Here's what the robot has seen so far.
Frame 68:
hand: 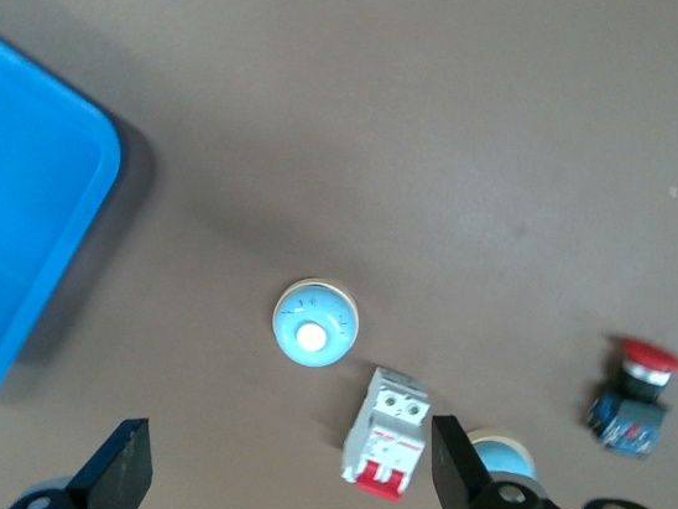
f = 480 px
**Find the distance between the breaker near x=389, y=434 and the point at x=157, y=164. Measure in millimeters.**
254 mm

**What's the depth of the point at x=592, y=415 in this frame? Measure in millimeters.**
372 mm

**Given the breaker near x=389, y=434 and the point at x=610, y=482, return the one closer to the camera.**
the breaker near x=389, y=434

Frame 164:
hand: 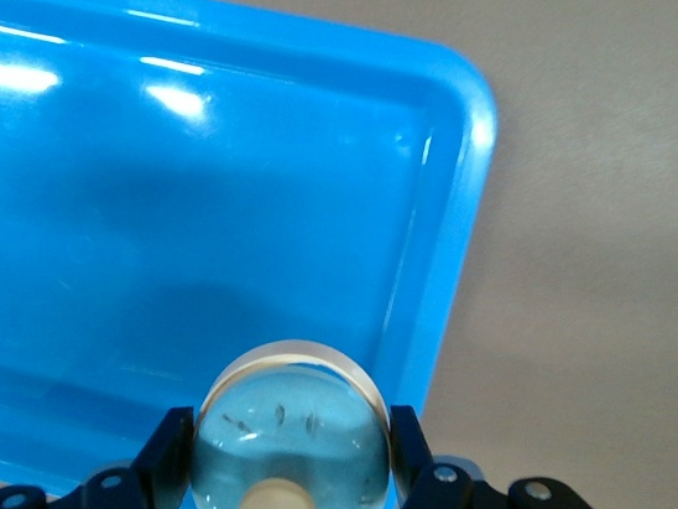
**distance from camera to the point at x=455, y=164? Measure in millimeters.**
210 mm

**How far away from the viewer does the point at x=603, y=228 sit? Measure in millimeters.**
240 mm

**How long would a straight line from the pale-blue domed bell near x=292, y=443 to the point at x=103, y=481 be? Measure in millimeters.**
45 mm

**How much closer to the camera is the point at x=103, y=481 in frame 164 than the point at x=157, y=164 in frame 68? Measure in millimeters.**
245 mm

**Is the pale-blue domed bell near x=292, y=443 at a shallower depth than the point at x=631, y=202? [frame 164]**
yep

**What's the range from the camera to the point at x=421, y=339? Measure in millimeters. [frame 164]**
225 mm

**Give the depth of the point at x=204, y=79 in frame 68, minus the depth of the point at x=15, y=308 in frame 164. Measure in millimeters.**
73 mm

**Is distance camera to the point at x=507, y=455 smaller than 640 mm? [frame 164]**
yep

